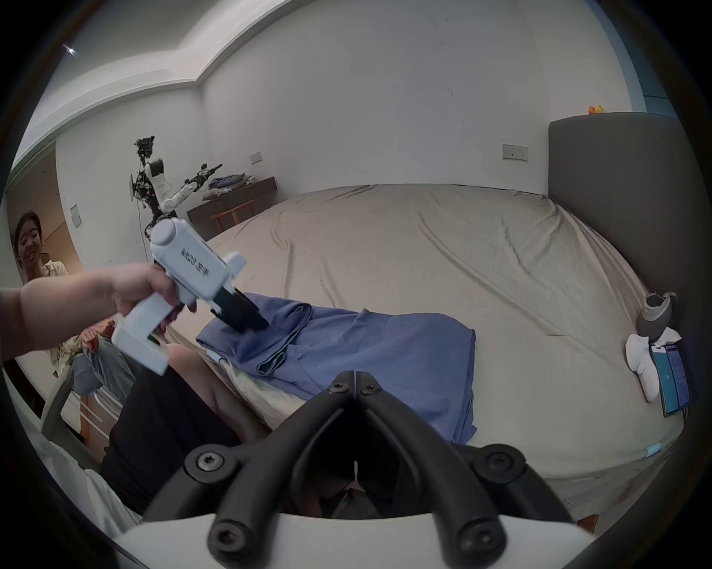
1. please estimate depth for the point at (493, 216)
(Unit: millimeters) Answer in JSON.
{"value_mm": 655}
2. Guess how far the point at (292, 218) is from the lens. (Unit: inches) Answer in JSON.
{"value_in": 41.3}
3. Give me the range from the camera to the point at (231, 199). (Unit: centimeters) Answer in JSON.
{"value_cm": 142.7}
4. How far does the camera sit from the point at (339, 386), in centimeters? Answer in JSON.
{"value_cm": 8.8}
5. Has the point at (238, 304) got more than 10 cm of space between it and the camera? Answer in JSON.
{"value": true}
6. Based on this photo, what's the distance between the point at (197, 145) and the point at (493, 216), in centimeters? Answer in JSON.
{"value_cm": 290.7}
